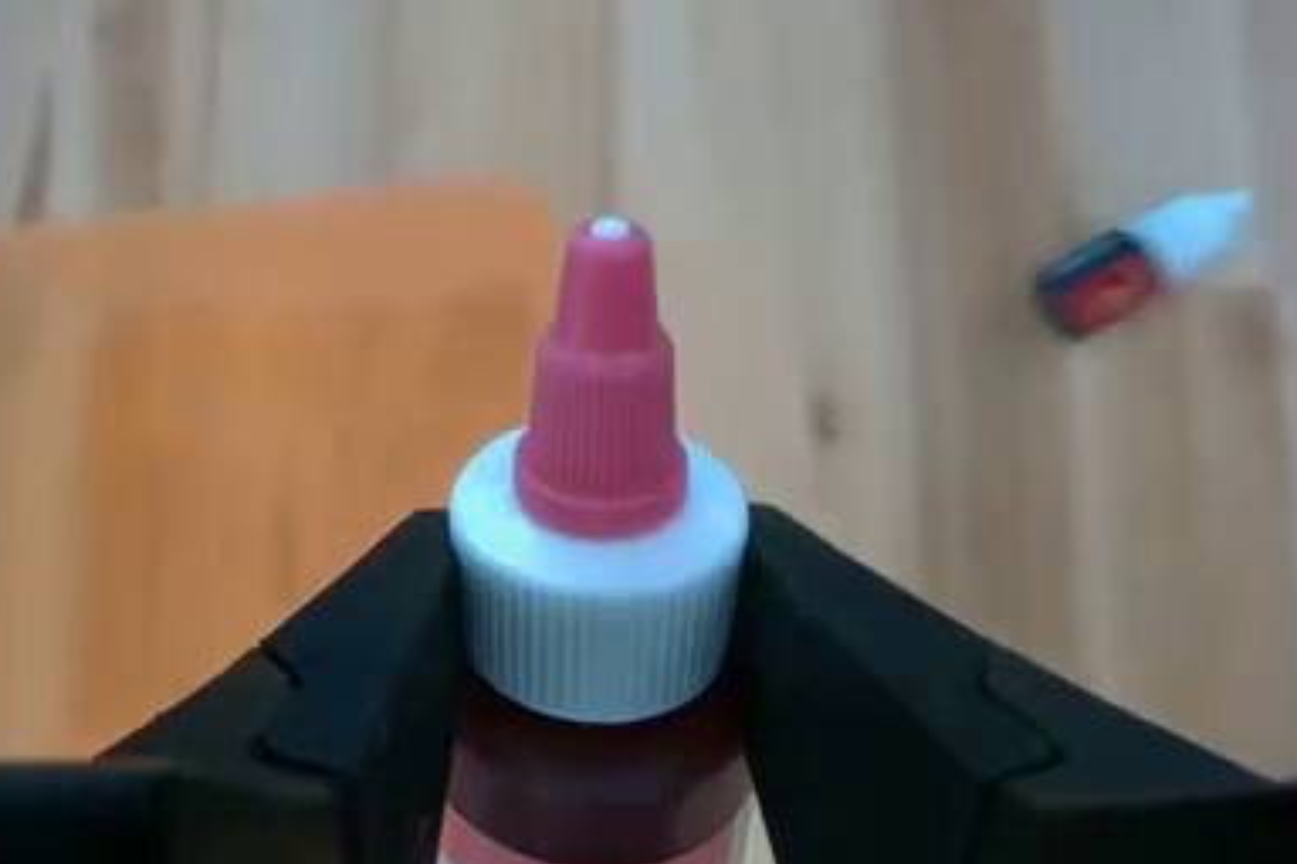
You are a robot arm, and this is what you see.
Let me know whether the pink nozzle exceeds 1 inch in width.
No.
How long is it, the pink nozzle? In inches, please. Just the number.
1.0
